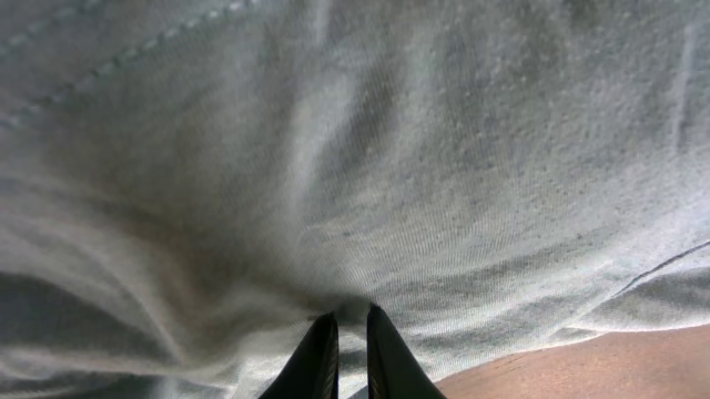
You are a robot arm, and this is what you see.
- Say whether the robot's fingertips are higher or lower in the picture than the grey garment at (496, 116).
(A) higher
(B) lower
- B
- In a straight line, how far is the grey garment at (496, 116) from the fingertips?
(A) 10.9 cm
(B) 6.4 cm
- B
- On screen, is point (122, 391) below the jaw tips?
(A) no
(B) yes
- B
